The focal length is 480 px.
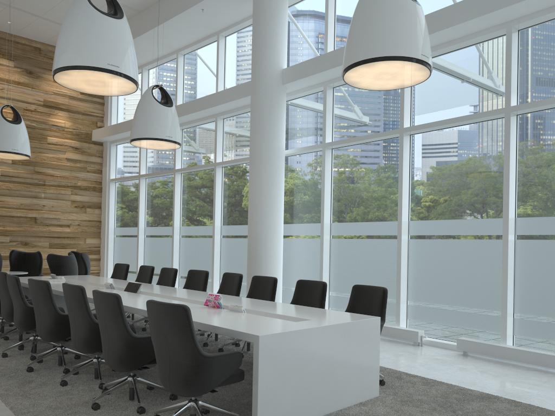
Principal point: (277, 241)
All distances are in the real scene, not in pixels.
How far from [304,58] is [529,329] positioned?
20.0ft

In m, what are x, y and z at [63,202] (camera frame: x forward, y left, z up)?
(13.34, 5.95, 1.08)

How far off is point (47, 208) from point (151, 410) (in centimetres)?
1079

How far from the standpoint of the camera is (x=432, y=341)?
268 inches

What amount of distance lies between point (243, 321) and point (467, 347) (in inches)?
141

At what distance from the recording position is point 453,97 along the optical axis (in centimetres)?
684

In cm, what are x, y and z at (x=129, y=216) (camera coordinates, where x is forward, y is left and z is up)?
(1350, 416, 68)

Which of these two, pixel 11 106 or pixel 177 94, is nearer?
pixel 11 106

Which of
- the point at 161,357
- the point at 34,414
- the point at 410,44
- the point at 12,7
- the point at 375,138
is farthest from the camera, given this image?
the point at 12,7

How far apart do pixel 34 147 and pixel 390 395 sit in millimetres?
11931

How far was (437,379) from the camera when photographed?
508cm

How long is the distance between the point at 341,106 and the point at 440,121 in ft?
6.91

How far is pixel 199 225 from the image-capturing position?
11.4m

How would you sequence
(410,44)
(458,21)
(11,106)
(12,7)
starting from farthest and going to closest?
1. (12,7)
2. (11,106)
3. (458,21)
4. (410,44)

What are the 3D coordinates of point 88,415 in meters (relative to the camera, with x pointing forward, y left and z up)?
(3.76, 1.48, -1.37)

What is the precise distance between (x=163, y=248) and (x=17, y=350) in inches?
257

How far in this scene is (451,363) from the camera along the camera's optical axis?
5791 mm

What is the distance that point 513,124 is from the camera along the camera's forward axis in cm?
611

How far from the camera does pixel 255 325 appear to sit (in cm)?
380

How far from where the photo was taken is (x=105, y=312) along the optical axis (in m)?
3.89

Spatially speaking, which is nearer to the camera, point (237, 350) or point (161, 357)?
point (161, 357)

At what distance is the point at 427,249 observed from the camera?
23.3 feet

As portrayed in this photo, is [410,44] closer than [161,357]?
No
